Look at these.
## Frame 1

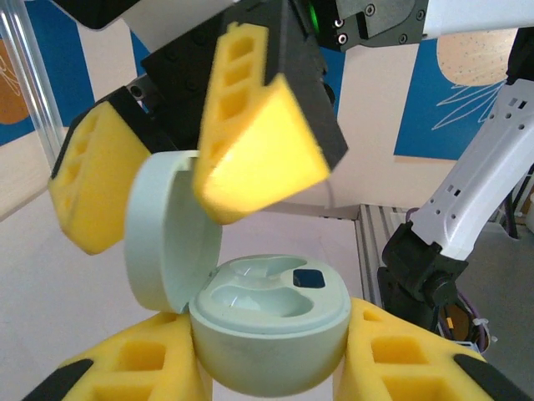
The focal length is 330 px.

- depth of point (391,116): 0.635 meters
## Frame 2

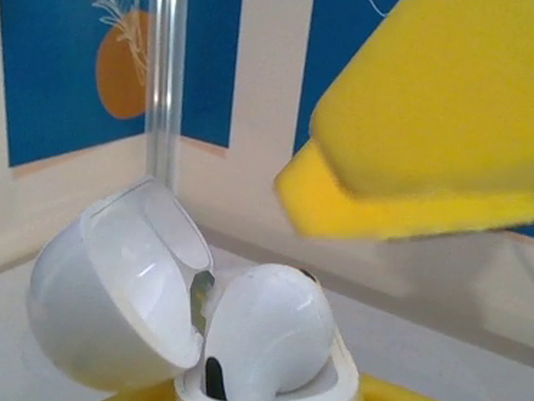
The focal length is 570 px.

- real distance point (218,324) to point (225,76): 0.807 meters
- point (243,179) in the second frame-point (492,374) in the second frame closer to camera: point (492,374) in the second frame
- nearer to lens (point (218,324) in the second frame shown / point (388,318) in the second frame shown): point (218,324) in the second frame shown
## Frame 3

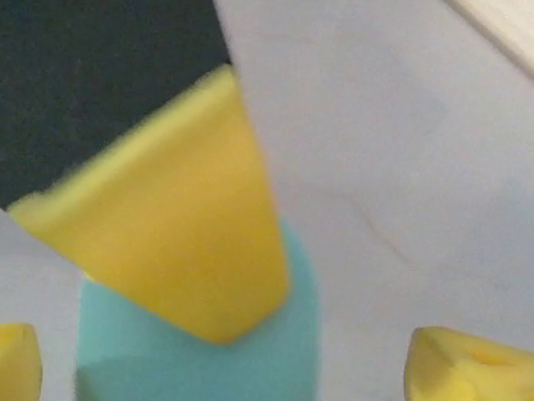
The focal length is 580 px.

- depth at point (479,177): 0.516 meters
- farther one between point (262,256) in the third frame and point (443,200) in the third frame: point (443,200) in the third frame
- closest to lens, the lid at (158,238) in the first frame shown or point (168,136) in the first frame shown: the lid at (158,238) in the first frame shown
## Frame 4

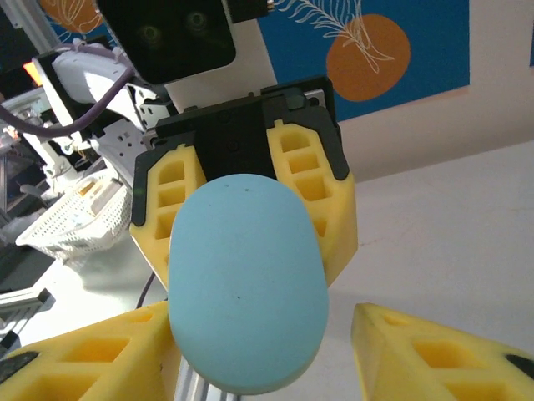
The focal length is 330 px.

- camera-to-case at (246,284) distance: 0.077 meters
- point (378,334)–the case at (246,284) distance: 0.032 meters
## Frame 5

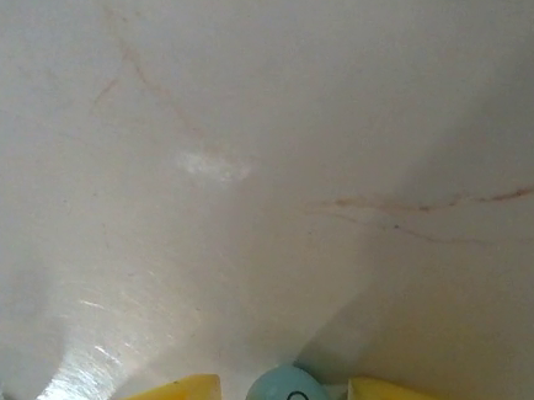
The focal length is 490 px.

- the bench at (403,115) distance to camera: 0.062 meters
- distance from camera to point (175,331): 0.099 meters
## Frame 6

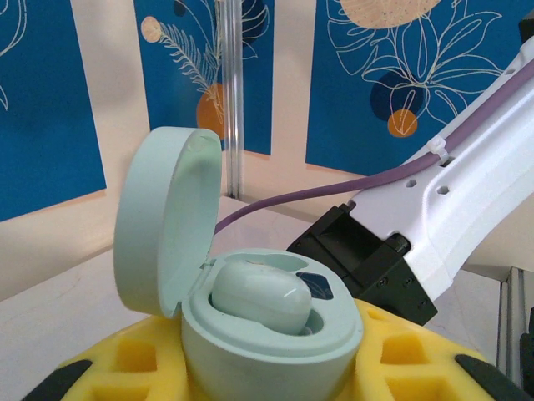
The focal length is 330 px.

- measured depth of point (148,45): 0.689 meters
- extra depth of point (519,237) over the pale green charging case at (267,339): 0.589 meters
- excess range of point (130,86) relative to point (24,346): 0.212 meters
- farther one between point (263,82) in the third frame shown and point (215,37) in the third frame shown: point (263,82) in the third frame shown
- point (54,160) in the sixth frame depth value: 0.589 meters
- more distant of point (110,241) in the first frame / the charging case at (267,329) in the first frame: point (110,241) in the first frame
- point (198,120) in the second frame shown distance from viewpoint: 0.895 meters
